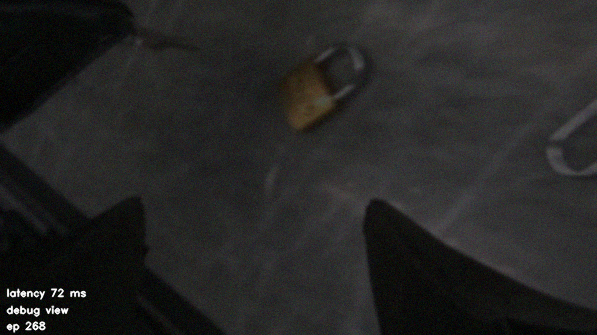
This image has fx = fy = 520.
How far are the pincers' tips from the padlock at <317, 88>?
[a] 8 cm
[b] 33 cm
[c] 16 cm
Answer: c
